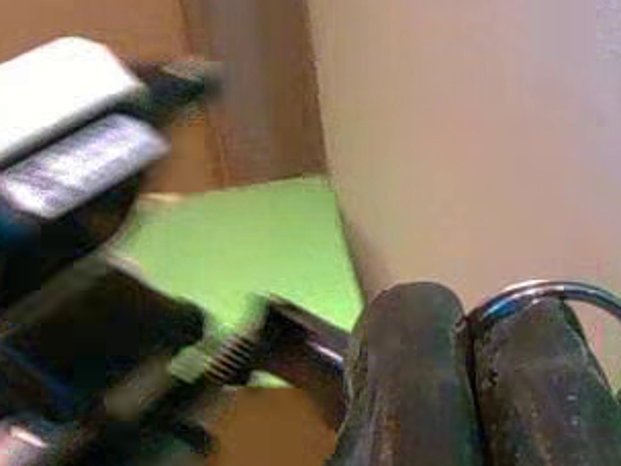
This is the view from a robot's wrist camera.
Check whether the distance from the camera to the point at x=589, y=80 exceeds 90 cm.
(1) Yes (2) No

2

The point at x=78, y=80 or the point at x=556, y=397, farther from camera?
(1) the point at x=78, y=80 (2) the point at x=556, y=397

1

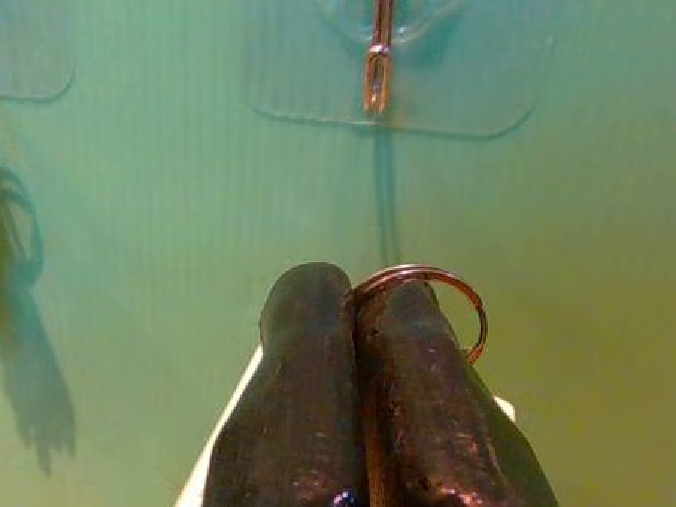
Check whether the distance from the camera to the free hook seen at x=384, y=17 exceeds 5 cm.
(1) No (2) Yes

2

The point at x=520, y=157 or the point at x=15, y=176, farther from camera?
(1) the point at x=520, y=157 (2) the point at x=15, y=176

2

